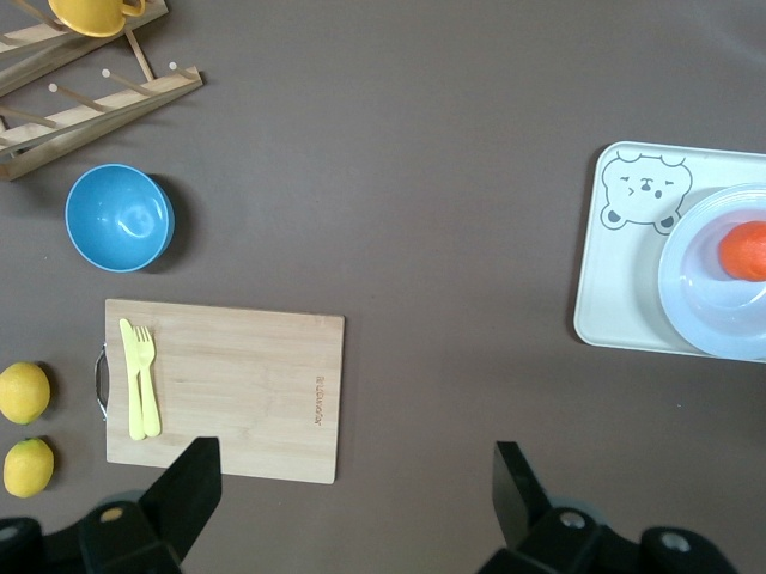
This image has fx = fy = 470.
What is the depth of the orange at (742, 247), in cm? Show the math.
True size ~ 6.8 cm
Edge pixels: (742, 224), (742, 279)
Size in pixels = 279 - 224 = 55 px
Distance from the camera = focal length * true size / size in pixels = 470 * 6.8 / 55 = 58.1 cm
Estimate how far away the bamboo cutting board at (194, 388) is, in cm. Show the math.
True size ~ 32.7 cm
Edge pixels: (109, 382), (339, 400)
Size in pixels = sqrt((339 - 109)**2 + (400 - 382)**2) = 231 px
Distance from the camera = focal length * true size / size in pixels = 470 * 32.7 / 231 = 66.5 cm
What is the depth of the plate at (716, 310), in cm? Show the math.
True size ~ 20.9 cm
Edge pixels: (711, 195), (711, 354)
Size in pixels = 354 - 195 = 159 px
Distance from the camera = focal length * true size / size in pixels = 470 * 20.9 / 159 = 61.8 cm
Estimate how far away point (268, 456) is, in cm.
64.9
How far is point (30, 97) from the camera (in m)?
0.614
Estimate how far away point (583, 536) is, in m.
0.099
